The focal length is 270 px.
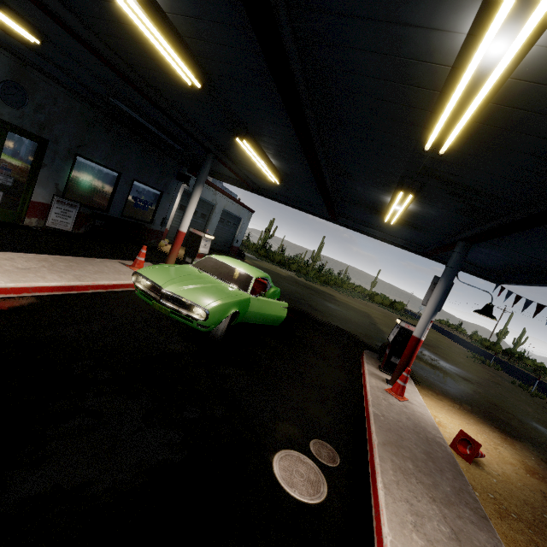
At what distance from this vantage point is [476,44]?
1.94m

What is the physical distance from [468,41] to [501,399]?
13650 mm

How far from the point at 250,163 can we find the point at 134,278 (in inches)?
199

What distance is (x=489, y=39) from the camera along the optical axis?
5.83 ft

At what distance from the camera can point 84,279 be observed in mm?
5473

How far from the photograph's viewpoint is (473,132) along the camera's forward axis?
3.02 metres

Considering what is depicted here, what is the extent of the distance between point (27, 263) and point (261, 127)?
512 cm

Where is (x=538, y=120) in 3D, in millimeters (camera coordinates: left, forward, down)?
(-2424, 2498, -1401)

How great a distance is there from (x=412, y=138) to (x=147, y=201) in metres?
11.0

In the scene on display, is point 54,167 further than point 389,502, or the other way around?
point 54,167

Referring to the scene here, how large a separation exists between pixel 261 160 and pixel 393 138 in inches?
159

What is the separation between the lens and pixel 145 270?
540 centimetres

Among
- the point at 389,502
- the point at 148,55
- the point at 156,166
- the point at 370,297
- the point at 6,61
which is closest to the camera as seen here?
the point at 389,502

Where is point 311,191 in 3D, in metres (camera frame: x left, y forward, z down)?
(-1.20, 8.64, -2.61)

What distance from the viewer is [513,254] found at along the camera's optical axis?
655 cm

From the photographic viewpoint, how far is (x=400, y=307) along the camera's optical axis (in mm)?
44375

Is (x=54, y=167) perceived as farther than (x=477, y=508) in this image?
Yes

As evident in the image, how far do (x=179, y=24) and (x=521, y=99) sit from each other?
12.1 ft

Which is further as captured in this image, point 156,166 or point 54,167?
point 156,166

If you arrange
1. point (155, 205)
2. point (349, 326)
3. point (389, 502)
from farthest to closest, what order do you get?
point (349, 326), point (155, 205), point (389, 502)

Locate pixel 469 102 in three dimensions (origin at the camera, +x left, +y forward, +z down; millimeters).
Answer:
(-1768, 2465, -1544)

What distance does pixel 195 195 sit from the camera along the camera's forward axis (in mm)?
8328

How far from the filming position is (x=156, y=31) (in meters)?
3.28
